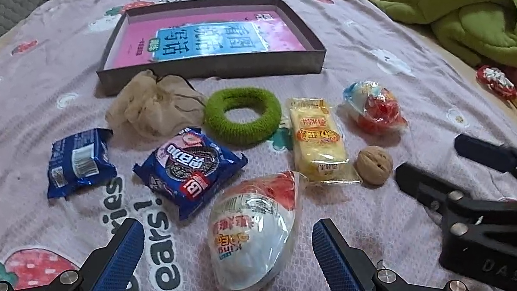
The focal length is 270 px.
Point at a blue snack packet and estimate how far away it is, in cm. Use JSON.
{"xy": [190, 166], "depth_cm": 19.7}
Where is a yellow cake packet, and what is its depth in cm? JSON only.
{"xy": [322, 158], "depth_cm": 18.9}
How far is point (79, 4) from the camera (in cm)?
58.0
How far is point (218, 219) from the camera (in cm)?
13.4
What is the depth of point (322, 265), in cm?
10.3
